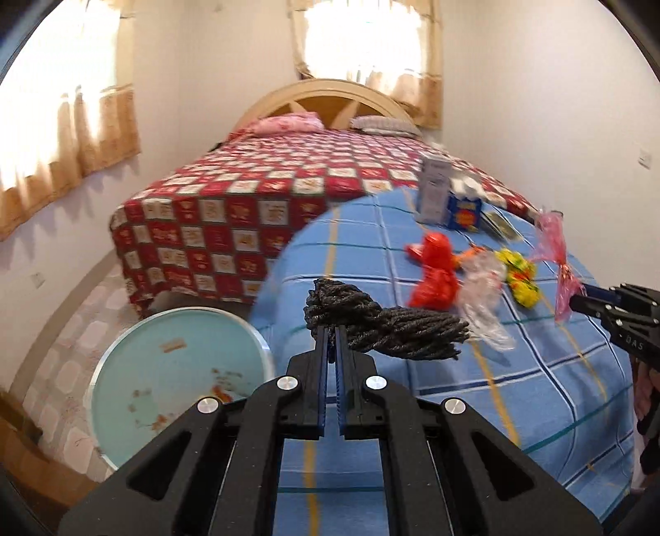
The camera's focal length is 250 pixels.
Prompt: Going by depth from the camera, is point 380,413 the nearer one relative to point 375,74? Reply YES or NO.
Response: YES

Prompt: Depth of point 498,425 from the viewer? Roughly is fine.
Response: 141mm

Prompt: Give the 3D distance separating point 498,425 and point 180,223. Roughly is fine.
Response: 904mm

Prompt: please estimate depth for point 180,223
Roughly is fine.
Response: 726mm

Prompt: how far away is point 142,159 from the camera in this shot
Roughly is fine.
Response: 1559mm

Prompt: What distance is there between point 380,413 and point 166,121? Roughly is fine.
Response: 2748mm

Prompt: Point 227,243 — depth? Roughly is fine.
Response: 767mm

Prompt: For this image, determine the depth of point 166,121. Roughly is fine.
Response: 1750mm

